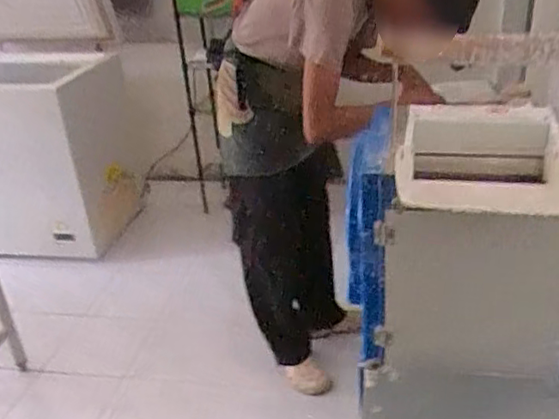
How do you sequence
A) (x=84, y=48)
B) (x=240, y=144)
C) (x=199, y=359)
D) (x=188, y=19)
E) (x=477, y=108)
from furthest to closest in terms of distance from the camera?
1. (x=84, y=48)
2. (x=188, y=19)
3. (x=199, y=359)
4. (x=240, y=144)
5. (x=477, y=108)

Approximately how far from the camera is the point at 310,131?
5.176ft

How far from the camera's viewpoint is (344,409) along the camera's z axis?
5.920 ft

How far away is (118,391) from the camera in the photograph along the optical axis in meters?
2.048

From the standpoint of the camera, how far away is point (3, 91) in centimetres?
262.9

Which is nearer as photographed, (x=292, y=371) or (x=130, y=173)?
(x=292, y=371)

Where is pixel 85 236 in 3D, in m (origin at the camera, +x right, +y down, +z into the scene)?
(-0.834, 0.117, 2.687)

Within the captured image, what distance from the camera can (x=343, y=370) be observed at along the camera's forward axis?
1.873 m

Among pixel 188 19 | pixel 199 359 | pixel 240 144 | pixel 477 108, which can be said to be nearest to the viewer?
pixel 477 108

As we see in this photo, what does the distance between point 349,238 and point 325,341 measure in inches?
41.79

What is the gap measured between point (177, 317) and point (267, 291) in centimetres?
41.2

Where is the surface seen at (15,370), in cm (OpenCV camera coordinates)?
(-84.9, 51.9, 202.5)

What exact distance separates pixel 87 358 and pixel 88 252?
0.524 metres

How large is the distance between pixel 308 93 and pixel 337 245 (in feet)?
1.912

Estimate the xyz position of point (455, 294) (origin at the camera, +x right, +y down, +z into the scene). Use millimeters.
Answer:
(279, 134, 945)

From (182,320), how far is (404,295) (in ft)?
4.787

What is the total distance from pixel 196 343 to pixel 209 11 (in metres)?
1.257

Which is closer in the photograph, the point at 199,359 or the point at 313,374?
the point at 313,374

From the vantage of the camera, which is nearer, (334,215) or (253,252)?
(334,215)

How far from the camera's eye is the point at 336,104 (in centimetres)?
150.4

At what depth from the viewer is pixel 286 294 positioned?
207.4 centimetres

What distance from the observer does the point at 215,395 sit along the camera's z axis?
1.984 meters

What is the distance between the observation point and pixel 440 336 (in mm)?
978
